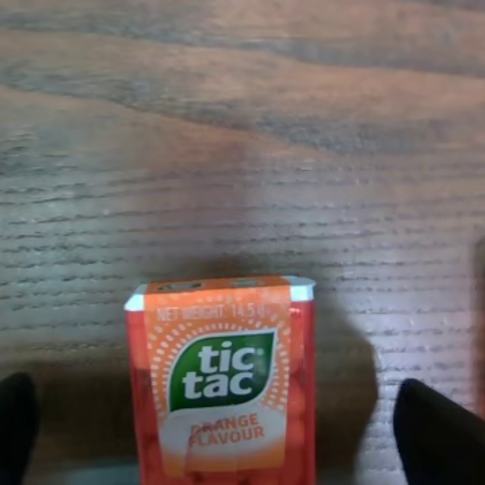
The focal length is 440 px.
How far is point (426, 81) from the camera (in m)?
0.100
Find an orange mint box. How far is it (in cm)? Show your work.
Location: (220, 330)
Edges: (132, 382), (312, 380)
Span in the image = sqrt((312 - 132)^2 + (382 - 380)^2) = 180 px
Actual span: about 3.6 cm
Distance from the camera = focal length * actual span / span in the image = 440 * 3.6 / 180 = 8.8 cm
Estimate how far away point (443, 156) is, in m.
0.101
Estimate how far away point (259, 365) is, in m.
0.085
